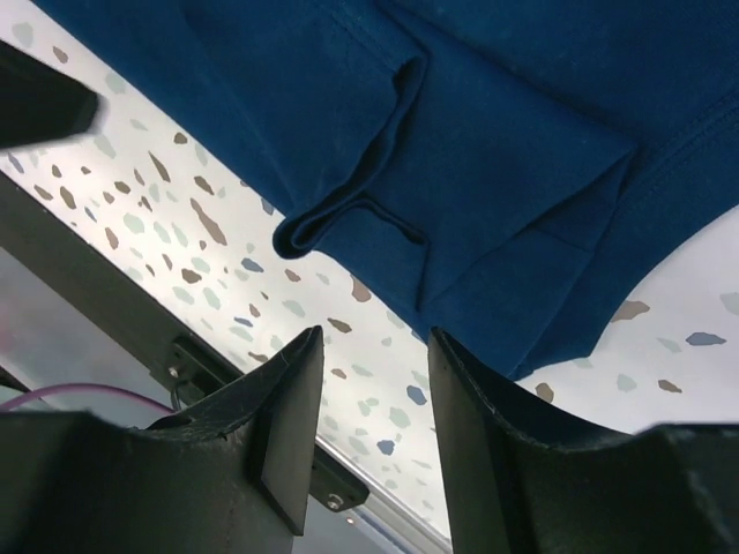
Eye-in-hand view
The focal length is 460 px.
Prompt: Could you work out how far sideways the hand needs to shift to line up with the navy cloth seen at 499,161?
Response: 39 millimetres right or so.

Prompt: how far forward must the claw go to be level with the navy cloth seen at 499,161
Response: Roughly 40 millimetres ahead of the tips.

